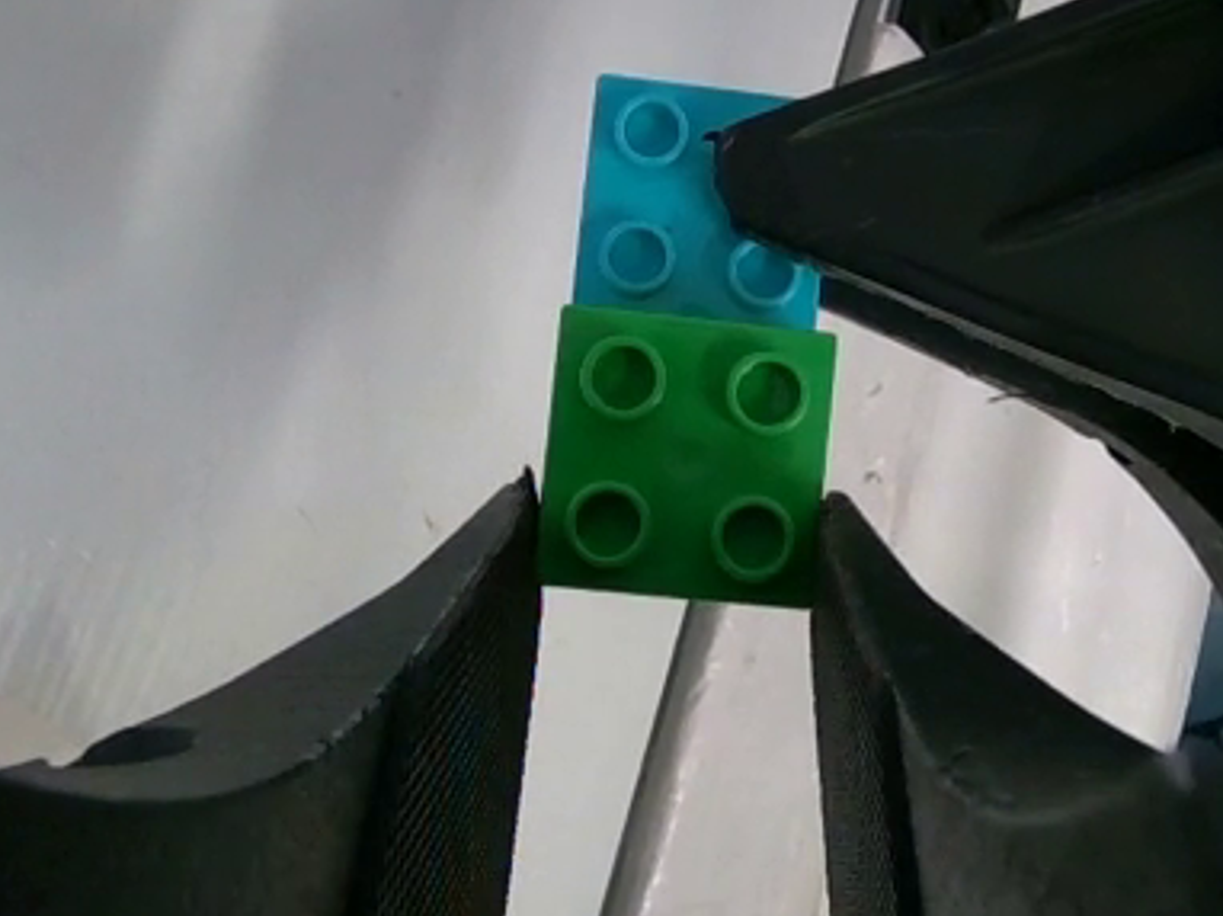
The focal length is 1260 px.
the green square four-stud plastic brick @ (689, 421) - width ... 3.1 cm
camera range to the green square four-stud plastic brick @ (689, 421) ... 14.1 cm
